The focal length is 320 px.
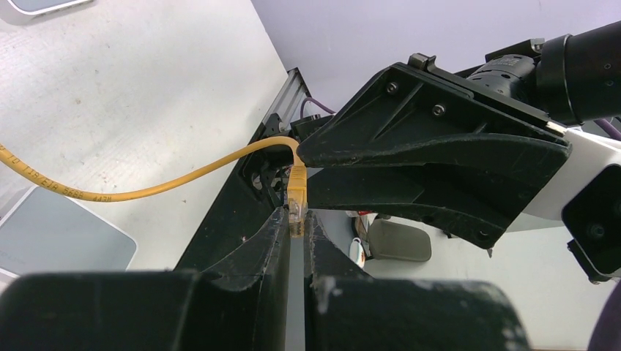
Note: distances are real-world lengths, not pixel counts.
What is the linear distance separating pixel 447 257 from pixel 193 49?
103.02 inches

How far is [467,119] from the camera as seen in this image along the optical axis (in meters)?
0.158

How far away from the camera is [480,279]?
93.76 inches

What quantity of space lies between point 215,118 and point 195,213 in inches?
6.23

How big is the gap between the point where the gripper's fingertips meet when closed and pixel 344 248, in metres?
0.739

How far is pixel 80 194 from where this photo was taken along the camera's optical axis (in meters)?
0.274

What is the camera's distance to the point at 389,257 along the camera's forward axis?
2.619 metres

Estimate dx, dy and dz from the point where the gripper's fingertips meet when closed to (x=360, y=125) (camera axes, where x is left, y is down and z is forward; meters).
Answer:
(-0.032, -0.045, 0.016)

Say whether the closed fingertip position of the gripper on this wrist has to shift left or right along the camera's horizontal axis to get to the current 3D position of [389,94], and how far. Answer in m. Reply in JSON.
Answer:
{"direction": "right", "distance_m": 0.050}

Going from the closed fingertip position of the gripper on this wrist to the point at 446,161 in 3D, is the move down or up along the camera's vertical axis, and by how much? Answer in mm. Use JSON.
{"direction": "up", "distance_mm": 25}

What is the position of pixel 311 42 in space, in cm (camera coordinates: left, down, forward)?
(-0.7, -32.4, 74.7)

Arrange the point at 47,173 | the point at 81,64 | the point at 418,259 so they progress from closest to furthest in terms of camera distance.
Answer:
the point at 47,173 → the point at 81,64 → the point at 418,259

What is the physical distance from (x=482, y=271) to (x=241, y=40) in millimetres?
2528

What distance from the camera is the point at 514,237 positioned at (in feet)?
8.217

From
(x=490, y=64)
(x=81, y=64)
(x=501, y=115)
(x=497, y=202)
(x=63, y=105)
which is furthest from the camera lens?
(x=81, y=64)

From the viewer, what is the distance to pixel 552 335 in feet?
6.620

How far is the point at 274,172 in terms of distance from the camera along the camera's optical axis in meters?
0.595

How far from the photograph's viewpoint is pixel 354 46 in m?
0.729

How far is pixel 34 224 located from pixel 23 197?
0.072ft

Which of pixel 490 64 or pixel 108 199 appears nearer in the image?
pixel 490 64

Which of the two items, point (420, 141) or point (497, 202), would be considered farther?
point (497, 202)

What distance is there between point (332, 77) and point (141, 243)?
0.608 meters

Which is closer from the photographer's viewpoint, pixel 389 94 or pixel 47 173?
pixel 389 94

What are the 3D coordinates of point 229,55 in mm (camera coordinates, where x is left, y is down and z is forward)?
(139, -216, 552)

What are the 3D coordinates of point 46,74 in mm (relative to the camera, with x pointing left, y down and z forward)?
(239, -96, 285)

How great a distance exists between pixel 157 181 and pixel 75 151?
0.301 ft

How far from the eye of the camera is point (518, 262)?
7.775 feet
